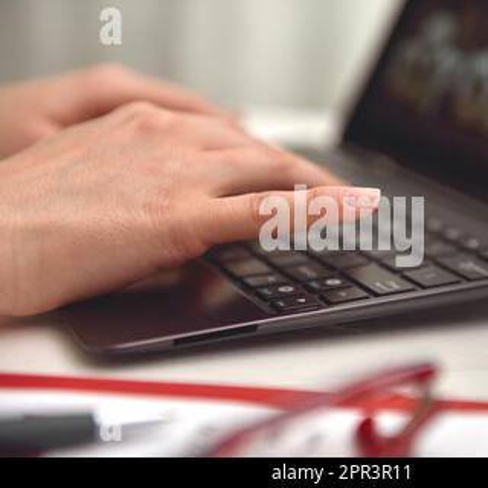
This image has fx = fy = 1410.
Measured from the camera, the keyboard key seen at 378,279 is 20 in away.
The distance from the camera to the red eyeglass frame seen at 348,400 is 16 in.
The estimated depth of the laptop keyboard seen at 363,269 from the camera is 21 in.
Point 375,410 lies at roughly 17 in from the camera.
